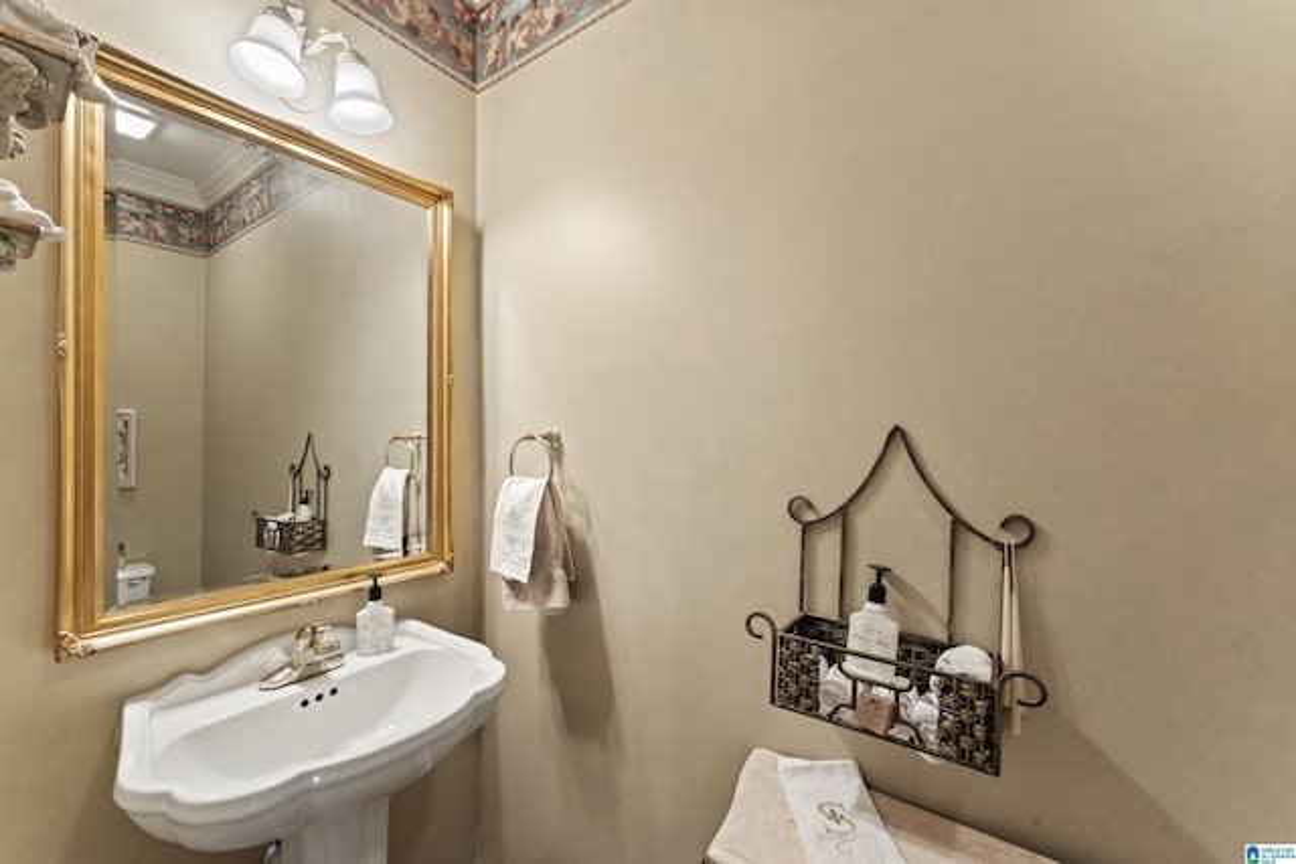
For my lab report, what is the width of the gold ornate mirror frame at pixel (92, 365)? Approx. 65.9 cm
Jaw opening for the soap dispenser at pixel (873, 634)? Approx. 8.1 cm
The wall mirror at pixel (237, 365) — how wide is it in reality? Approx. 78.1 cm
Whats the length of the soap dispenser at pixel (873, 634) Approx. 18.1 cm
